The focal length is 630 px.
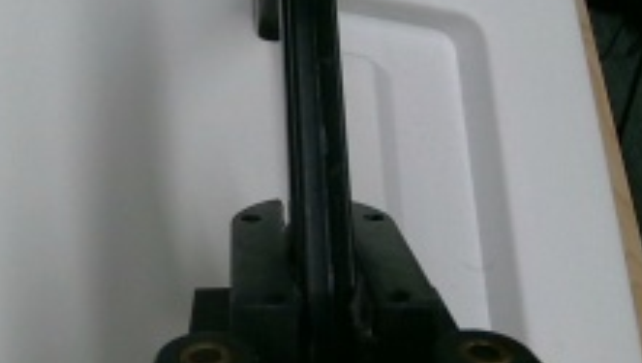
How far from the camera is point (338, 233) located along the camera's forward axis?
8.8 centimetres

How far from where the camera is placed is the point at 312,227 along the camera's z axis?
0.09 meters

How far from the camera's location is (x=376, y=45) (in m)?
0.27

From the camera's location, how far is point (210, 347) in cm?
7.1

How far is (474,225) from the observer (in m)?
0.26

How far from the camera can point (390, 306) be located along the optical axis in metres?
0.08

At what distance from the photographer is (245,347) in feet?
0.23

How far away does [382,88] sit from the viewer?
10.33 inches
